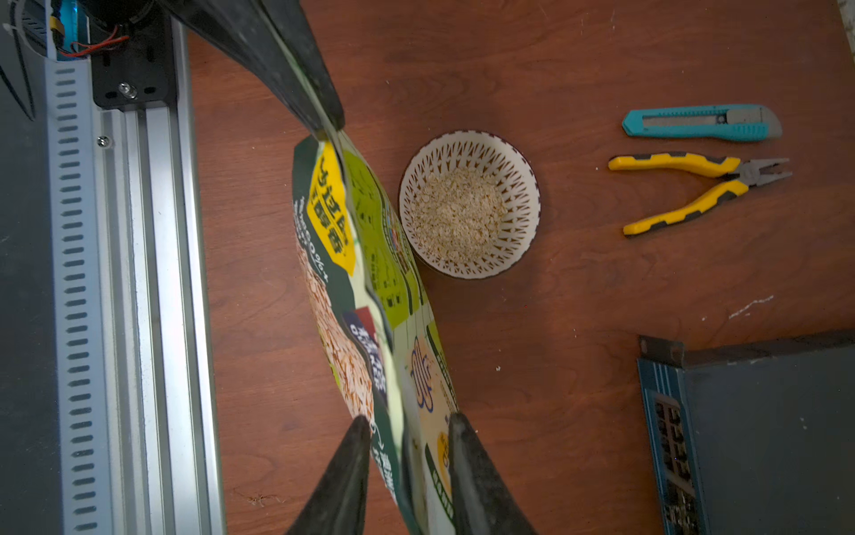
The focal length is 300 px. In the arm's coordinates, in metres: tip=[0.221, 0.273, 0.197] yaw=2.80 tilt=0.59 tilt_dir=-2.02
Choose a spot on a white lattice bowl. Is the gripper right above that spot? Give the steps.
White lattice bowl: pixel (473, 149)
Going straight down, the gripper lands at: (414, 433)
Error right in the picture ~ 0.061 m
Error up in the picture ~ 0.163 m
Picture right, in the arm's axes = (cos(yaw), sin(yaw)) = (cos(2.80), sin(2.80)) = (-0.942, 0.335)
Picture up, in the arm's axes = (-sin(yaw), cos(yaw)) = (-0.335, -0.942)
Move = error right * picture right + error up * picture up = 0.061 * (-0.942, 0.335) + 0.163 * (-0.335, -0.942) = (-0.112, -0.133) m
Goal = tip + move = (0.221, 0.273) + (-0.112, -0.133) = (0.109, 0.140) m
Distance to move = sqrt((-0.112)**2 + (-0.133)**2) = 0.174 m
Lined up (within 0.02 m)? 0.174 >= 0.02, so no
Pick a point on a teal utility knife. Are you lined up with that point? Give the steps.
Teal utility knife: pixel (734, 121)
Going straight down, the gripper lands at: (414, 433)
Error right in the picture ~ 0.338 m
Error up in the picture ~ 0.213 m
Picture right, in the arm's axes = (cos(yaw), sin(yaw)) = (cos(2.80), sin(2.80)) = (-0.942, 0.335)
Picture up, in the arm's axes = (-sin(yaw), cos(yaw)) = (-0.335, -0.942)
Move = error right * picture right + error up * picture up = 0.338 * (-0.942, 0.335) + 0.213 * (-0.335, -0.942) = (-0.390, -0.087) m
Goal = tip + move = (0.221, 0.273) + (-0.390, -0.087) = (-0.169, 0.186) m
Distance to move = sqrt((-0.390)**2 + (-0.087)**2) = 0.400 m
Lined up (within 0.02 m)? 0.400 >= 0.02, so no
